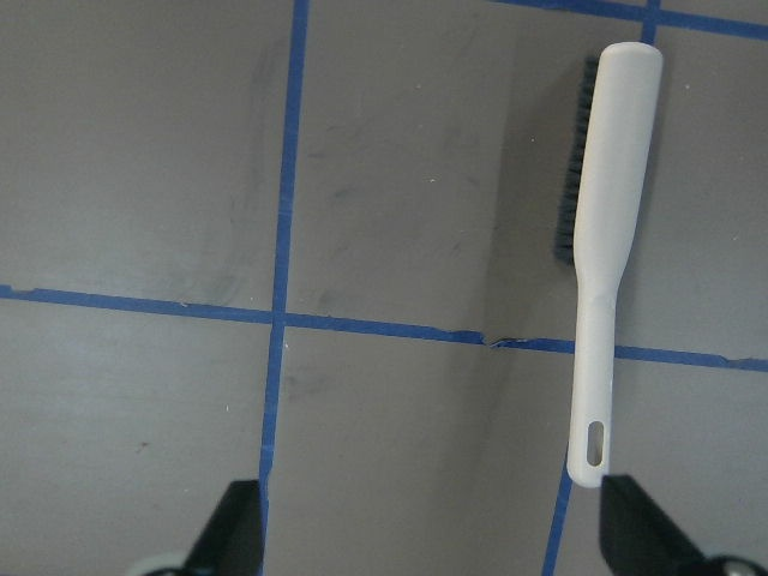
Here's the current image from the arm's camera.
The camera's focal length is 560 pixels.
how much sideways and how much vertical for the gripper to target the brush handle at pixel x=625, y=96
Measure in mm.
132 mm right; 156 mm up

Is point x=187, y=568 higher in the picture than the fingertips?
no

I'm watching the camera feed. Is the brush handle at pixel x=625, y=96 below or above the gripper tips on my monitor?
above

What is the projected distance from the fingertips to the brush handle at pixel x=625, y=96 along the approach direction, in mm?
196 mm

